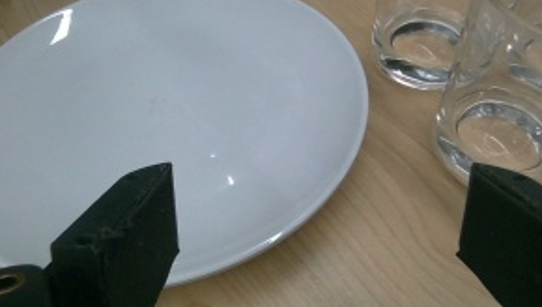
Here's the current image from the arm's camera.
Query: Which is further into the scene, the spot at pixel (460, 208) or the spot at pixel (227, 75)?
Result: The farther one is the spot at pixel (227, 75).
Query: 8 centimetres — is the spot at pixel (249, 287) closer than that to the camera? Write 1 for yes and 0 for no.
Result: 0
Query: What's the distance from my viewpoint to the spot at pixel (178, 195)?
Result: I'd estimate 18.6 centimetres.
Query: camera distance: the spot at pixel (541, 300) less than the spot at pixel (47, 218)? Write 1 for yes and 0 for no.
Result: 1
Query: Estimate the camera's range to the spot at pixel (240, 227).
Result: The depth is 16.4 centimetres.
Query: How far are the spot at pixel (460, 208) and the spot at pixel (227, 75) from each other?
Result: Approximately 14.2 centimetres.
